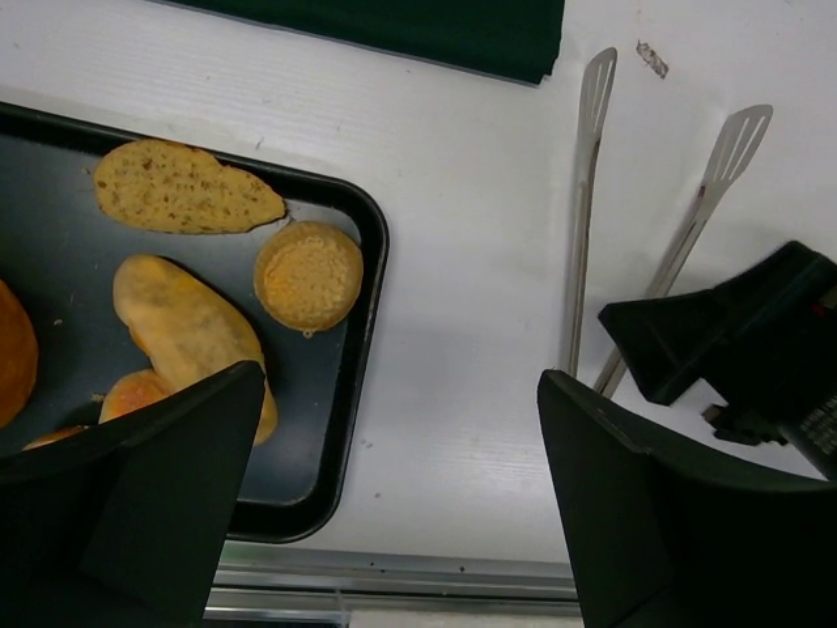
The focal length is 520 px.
**Question:** Taking error as where the robot ended minus where it should be, in image x increasing rightward: if it should be at the long roll seen at (183,327) but ended at the round roll seen at (309,274), is the error negative or positive? Return JSON.
**Answer:** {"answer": "positive"}

**Question:** Cutting the photo along a vertical line between the round roll seen at (309,274) and the long roll seen at (183,327), which half, left or right, would the round roll seen at (309,274) end up in? Return JSON.
**Answer:** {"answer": "right"}

